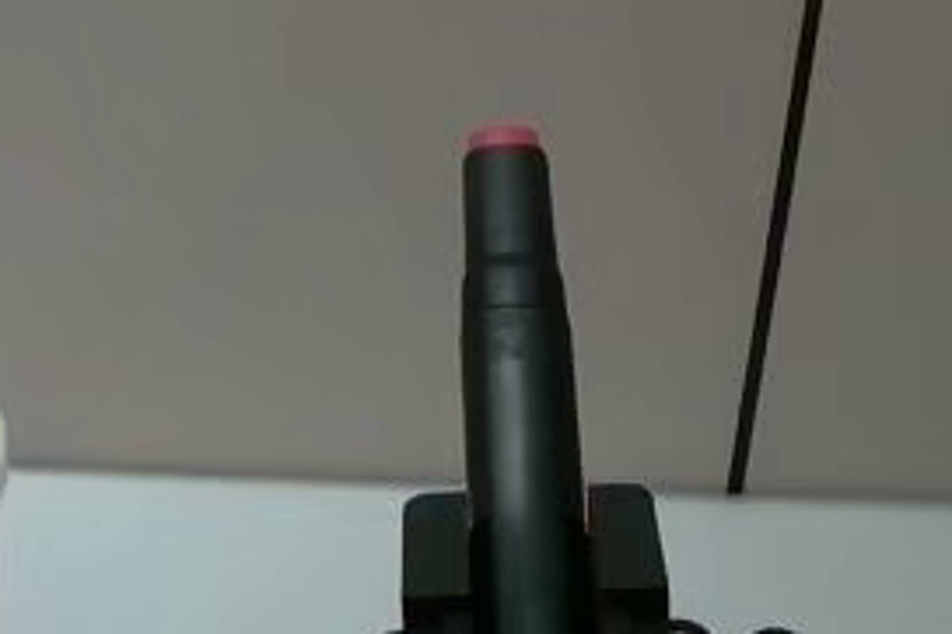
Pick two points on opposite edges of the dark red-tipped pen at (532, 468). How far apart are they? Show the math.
Physical size: about 1.3 cm
Endpoints: (466, 473), (577, 466)
Size in the image = sqrt((577 - 466)^2 + (473 - 466)^2) = 111 px
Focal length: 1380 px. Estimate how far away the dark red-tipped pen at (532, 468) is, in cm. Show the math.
Distance from the camera = focal length * physical size / size in the image = 1380 * 1.3 / 111 = 16.2 cm
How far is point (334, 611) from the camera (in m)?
0.330
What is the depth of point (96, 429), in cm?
36.7
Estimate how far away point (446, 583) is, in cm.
15.2
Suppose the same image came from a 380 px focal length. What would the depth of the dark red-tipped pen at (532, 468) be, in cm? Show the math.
Distance from the camera = focal length * physical size / size in the image = 380 * 1.3 / 111 = 4.5 cm
